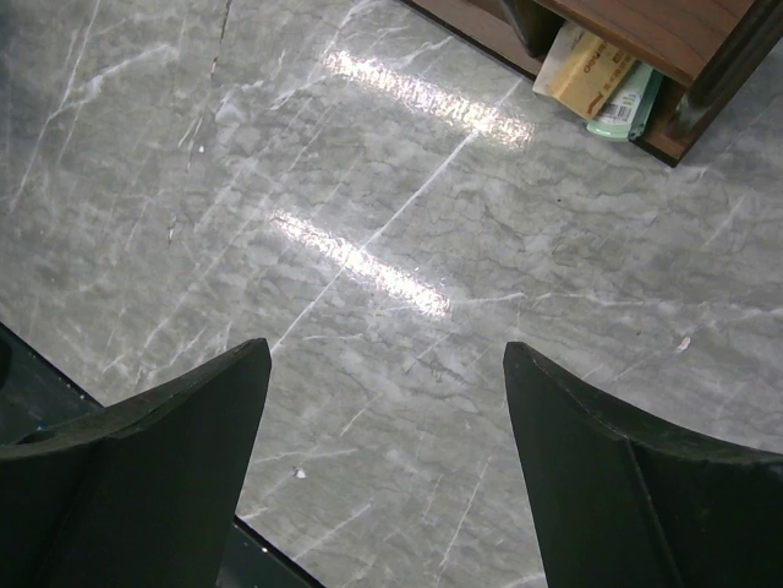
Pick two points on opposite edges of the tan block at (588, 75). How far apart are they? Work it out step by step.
True size ~ 3.3 cm
Opposite edges: (547, 53), (614, 90)
Size in the image = sqrt((614 - 547)**2 + (90 - 53)**2) = 77 px
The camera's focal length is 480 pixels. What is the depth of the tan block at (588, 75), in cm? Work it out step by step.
Depth = focal length * true size / size in the image = 480 * 3.3 / 77 = 20.6 cm
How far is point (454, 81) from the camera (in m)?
0.27
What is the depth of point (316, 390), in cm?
33.3
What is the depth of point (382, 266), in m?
0.30
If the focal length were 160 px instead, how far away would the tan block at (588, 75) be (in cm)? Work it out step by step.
Depth = focal length * true size / size in the image = 160 * 3.3 / 77 = 6.9 cm
